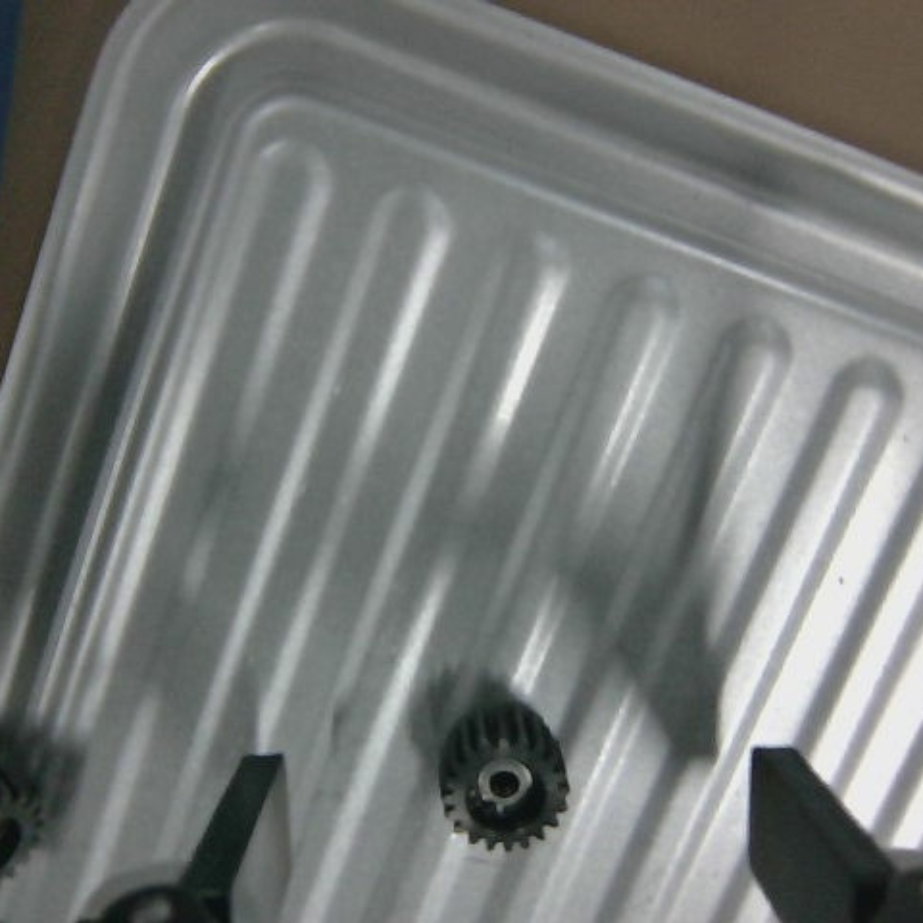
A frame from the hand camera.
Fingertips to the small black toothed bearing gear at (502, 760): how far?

Distance is 1.5 cm.

